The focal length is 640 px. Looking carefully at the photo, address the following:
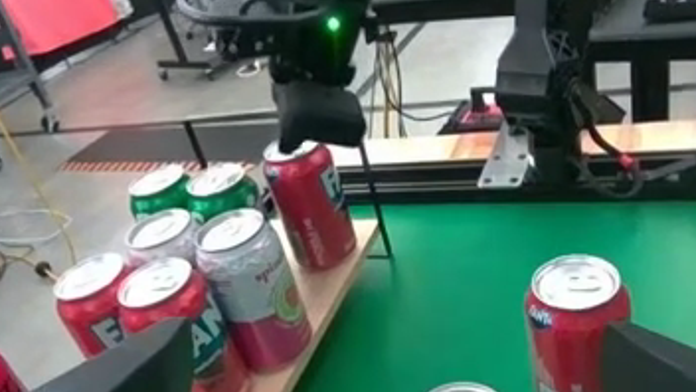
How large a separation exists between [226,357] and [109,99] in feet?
14.542

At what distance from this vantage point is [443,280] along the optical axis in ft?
2.094

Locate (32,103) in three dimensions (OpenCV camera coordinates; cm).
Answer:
(-233.8, -67.7, 473.7)

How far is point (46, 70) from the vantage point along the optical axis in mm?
5424

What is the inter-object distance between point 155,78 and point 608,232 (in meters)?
4.443

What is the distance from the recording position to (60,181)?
3.459m

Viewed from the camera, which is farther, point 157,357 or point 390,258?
point 390,258

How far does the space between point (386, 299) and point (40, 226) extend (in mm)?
2828

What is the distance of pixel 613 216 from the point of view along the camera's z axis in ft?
2.166

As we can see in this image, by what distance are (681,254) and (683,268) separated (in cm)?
2.0

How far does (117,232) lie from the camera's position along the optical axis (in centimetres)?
278.6

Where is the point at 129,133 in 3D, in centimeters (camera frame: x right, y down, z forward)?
(-130.5, -36.7, 382.6)

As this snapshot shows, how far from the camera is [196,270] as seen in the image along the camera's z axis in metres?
0.453

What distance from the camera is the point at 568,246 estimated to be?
637 millimetres

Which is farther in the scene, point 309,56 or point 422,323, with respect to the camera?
point 422,323

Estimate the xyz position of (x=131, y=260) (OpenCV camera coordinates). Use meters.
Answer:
(-0.170, 0.051, 0.496)

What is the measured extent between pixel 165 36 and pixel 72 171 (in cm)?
231.4

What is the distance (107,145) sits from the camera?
375.9 centimetres

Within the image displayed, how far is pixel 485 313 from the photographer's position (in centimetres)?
58.1

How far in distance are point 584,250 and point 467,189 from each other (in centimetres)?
16.7

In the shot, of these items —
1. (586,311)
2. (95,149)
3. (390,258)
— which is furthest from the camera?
(95,149)

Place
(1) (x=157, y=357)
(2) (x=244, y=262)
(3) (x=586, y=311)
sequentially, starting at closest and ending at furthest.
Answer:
1. (1) (x=157, y=357)
2. (3) (x=586, y=311)
3. (2) (x=244, y=262)

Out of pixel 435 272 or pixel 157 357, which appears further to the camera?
pixel 435 272
